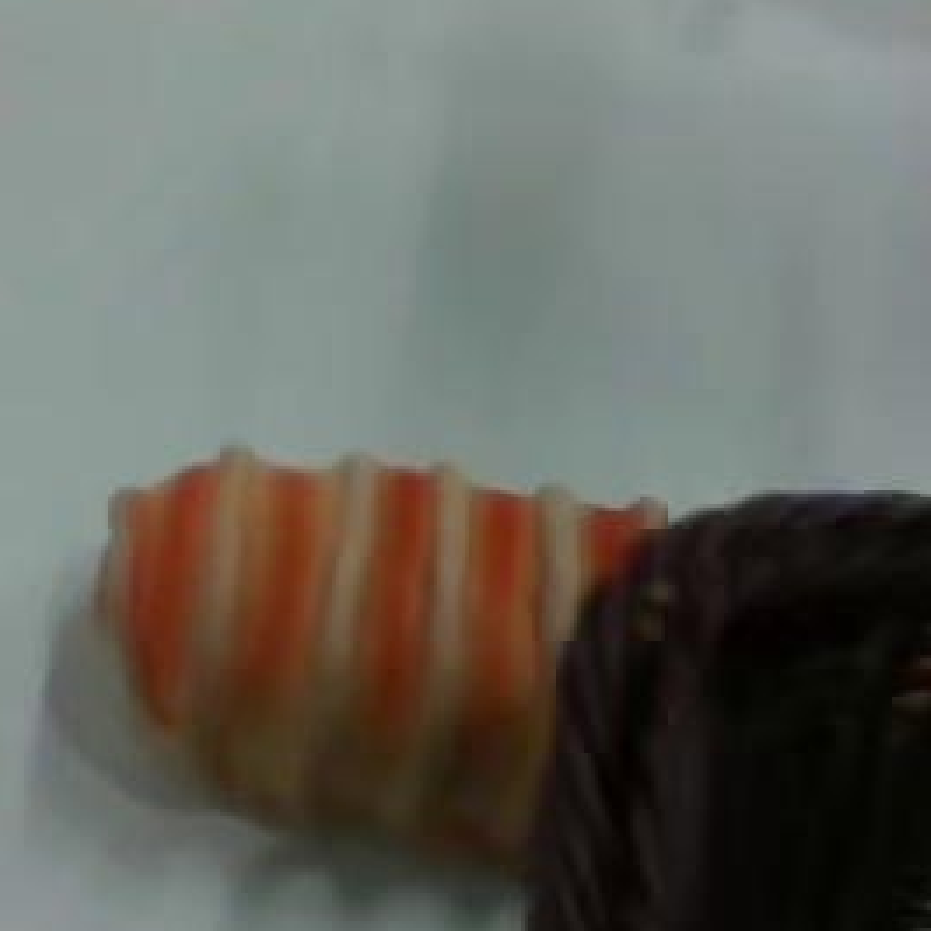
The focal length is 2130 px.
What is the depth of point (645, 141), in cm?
48.8
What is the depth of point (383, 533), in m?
0.358
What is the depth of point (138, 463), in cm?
41.7
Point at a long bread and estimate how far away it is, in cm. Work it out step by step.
Position in the image: (344, 642)
Endpoints: (334, 830), (395, 468)
Size in the image = sqrt((395 - 334)^2 + (830 - 468)^2) = 367 px
True size: about 6.4 cm
Distance = focal length * true size / size in the image = 2130 * 6.4 / 367 = 37.1 cm
